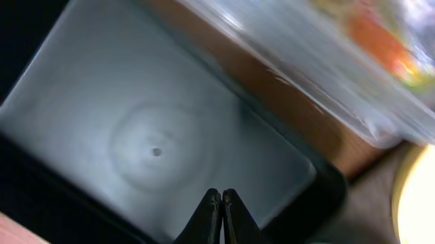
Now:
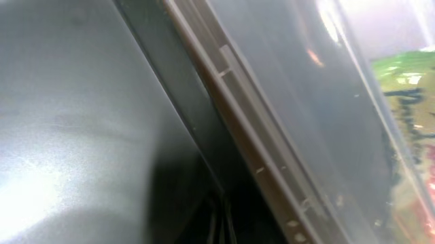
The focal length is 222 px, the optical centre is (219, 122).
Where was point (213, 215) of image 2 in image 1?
on the gripper
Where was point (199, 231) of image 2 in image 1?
on the gripper
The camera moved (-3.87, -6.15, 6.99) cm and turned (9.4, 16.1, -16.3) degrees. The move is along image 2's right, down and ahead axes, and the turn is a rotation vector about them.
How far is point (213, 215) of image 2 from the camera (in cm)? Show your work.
Same point in image 1: it moves with the camera, so can't triangulate
Estimated depth ≈ 7.1 cm
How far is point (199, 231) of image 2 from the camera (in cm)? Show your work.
Same point in image 1: it moves with the camera, so can't triangulate
Estimated depth ≈ 6.2 cm
